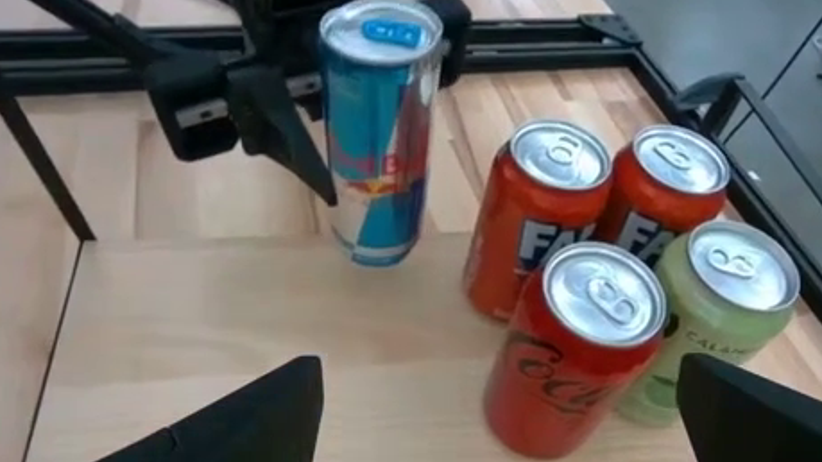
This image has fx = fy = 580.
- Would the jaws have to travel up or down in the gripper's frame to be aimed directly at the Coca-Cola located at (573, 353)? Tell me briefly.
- Go down.
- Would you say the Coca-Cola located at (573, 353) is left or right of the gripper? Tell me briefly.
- The Coca-Cola located at (573, 353) lies to the gripper's right.
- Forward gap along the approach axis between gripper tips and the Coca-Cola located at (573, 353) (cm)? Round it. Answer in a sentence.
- The along-axis distance from the fingertips to the Coca-Cola located at (573, 353) works out to 12 cm.
